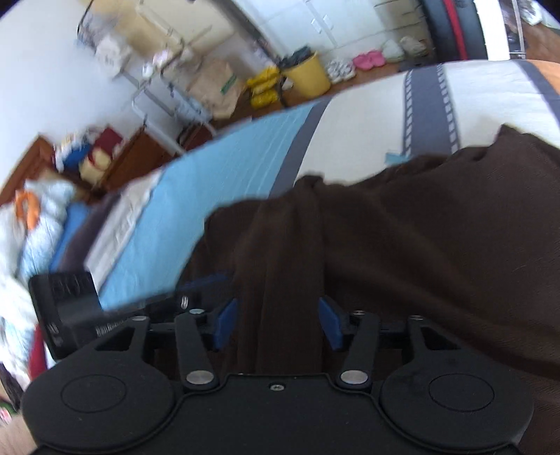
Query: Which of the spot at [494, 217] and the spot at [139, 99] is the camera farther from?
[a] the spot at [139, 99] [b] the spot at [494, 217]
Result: a
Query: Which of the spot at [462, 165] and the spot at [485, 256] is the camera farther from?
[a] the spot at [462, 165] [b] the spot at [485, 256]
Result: a
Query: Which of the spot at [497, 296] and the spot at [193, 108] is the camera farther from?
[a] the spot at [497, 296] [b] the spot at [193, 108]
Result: b
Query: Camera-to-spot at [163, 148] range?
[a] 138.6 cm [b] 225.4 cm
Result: a
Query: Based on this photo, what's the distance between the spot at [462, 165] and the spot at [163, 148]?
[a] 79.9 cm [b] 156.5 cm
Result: b
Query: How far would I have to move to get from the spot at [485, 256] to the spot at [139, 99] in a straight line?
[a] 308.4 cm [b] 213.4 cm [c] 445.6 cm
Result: b
